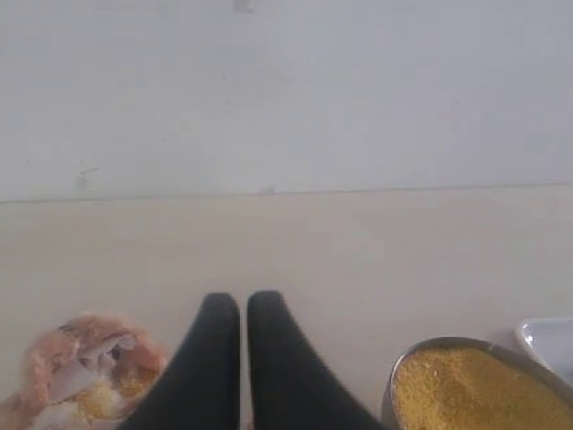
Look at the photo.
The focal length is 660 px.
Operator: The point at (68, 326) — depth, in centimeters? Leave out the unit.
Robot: 39.8
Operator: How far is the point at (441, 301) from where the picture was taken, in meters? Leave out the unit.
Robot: 0.695
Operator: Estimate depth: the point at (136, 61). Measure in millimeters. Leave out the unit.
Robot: 633
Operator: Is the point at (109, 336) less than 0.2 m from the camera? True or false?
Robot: False.
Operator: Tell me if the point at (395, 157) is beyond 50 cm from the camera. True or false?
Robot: True.
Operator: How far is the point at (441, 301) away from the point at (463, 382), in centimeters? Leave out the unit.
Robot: 19.6
